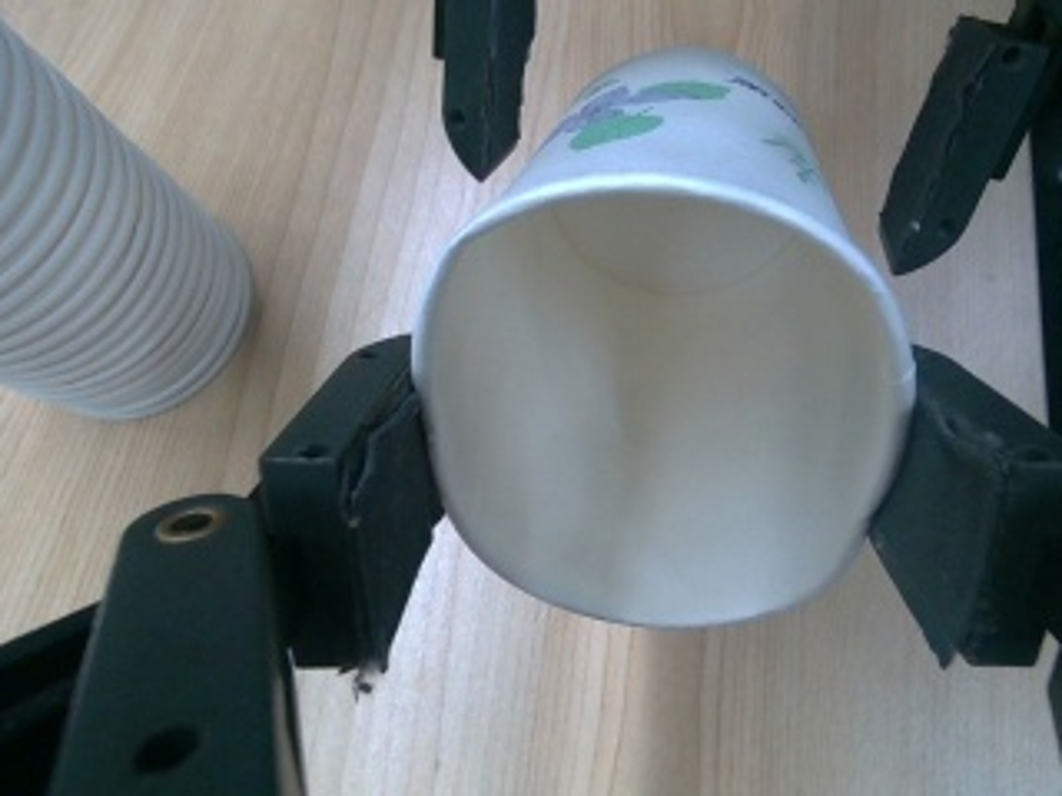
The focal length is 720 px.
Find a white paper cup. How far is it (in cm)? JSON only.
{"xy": [662, 366], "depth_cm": 14.0}
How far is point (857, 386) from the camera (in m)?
0.096
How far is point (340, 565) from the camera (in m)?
0.076
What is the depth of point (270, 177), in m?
0.238
